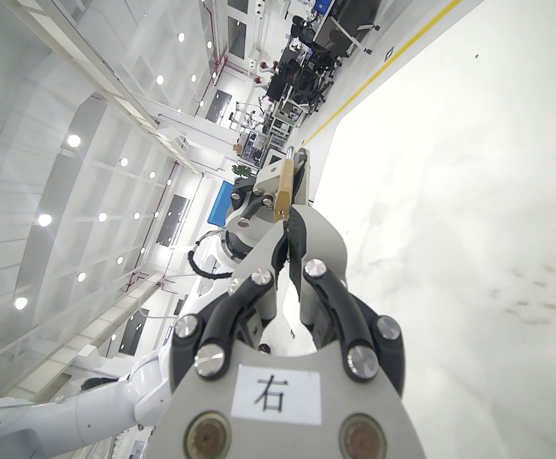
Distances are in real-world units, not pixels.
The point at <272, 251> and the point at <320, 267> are 0.03 metres apart.
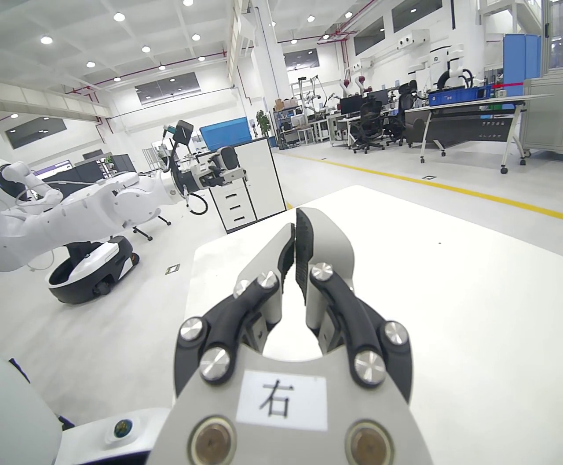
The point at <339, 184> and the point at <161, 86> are 6.21 metres apart.
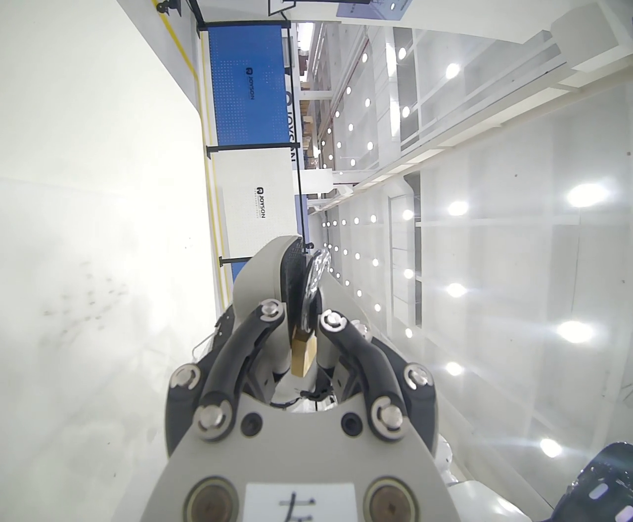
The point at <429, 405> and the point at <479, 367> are 5.30 metres apart.
